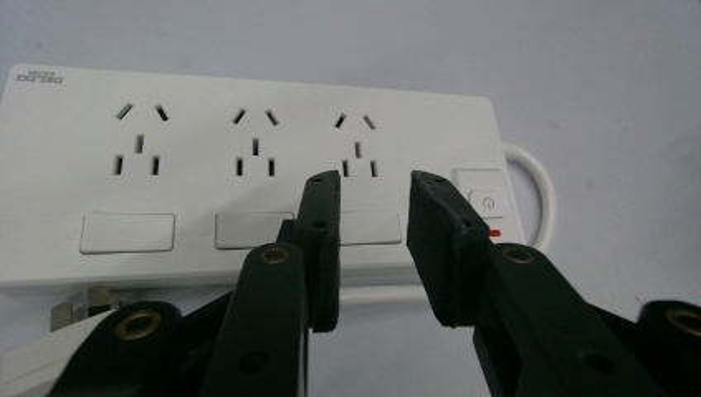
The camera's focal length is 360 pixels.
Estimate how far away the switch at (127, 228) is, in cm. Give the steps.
Real size ≈ 1.4 cm
Edge pixels: (127, 214), (127, 252)
Apparent size = 252 - 214 = 38 px
Distance = focal length × real size / apparent size = 360 × 1.4 / 38 = 13.3 cm
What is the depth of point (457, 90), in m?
0.21
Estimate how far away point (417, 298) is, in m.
0.16
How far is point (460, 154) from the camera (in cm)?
16.9
